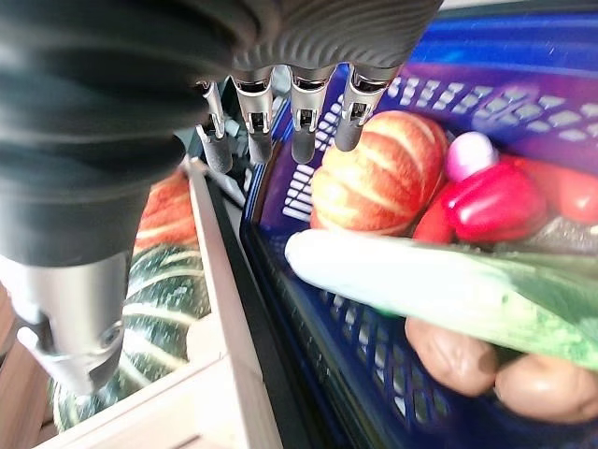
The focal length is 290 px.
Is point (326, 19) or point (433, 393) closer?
point (326, 19)

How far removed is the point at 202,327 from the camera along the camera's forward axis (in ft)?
0.817

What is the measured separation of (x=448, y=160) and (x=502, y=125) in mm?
62

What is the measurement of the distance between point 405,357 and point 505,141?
0.241 m

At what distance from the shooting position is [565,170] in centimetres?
26.5

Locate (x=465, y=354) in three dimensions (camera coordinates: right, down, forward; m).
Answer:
(0.162, 0.104, 0.265)

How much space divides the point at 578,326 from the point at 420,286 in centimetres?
10.2

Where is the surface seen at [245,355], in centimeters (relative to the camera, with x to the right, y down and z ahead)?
(-3.2, 9.5, 24.0)

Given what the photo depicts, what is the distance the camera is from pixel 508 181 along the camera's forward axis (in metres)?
0.267

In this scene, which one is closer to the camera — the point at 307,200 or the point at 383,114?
the point at 383,114

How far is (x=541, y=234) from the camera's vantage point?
276mm

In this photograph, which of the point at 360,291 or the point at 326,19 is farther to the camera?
the point at 360,291

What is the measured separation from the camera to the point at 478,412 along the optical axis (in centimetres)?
25.9

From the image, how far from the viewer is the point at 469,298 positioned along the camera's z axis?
0.229 meters

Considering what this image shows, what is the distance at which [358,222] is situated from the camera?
1.158 feet

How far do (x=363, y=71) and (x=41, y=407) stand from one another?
59.1 centimetres

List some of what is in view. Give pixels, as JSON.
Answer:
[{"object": "small pink bulb", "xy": [470, 155]}, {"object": "green striped squash", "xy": [160, 310]}, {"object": "wooden crate", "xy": [216, 373]}, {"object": "red pepper", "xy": [491, 201]}, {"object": "orange pumpkin", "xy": [378, 173]}]

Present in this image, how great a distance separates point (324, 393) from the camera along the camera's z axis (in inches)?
9.48
